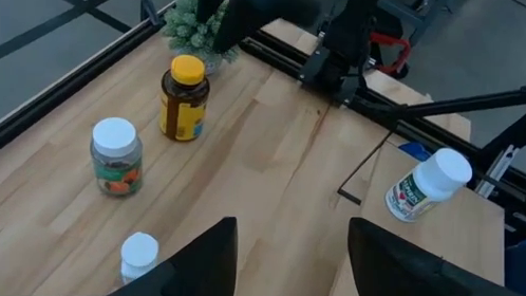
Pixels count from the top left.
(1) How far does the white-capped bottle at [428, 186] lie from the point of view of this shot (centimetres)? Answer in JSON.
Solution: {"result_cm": 37.9}
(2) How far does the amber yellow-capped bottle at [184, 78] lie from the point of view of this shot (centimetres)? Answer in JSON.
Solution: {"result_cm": 48.3}
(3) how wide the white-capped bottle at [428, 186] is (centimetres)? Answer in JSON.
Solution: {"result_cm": 4.6}
